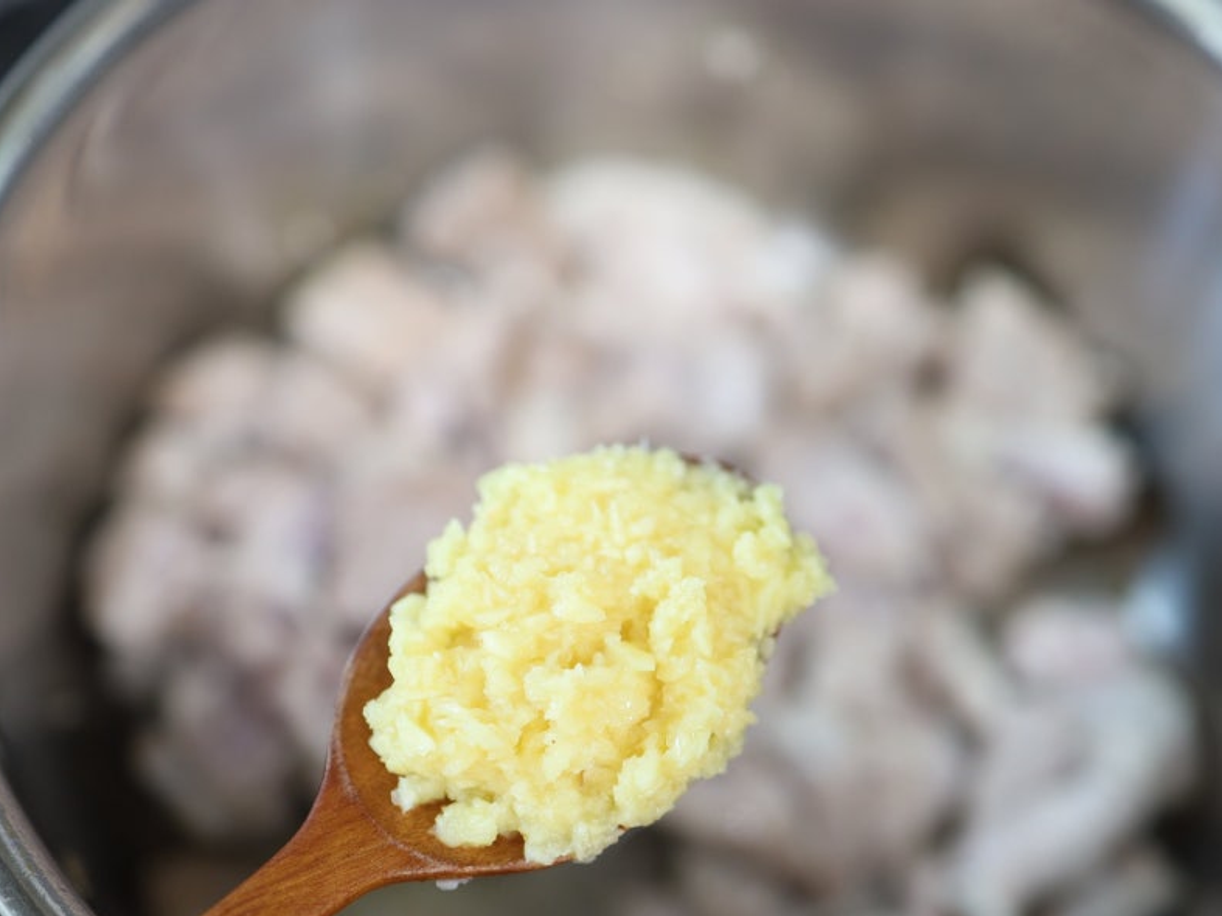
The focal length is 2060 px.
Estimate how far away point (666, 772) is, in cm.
23.3
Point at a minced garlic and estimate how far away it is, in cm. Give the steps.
Position in the image: (589, 648)
Edge pixels: (402, 806), (775, 489)
Apparent span = √((775 - 402)² + (806 - 489)²) = 490 px
True span ≈ 5.6 cm
Distance from the camera = focal length · true span / apparent span = 2060 · 5.6 / 490 = 23.5 cm
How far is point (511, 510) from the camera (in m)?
0.244
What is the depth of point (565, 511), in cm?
24.1
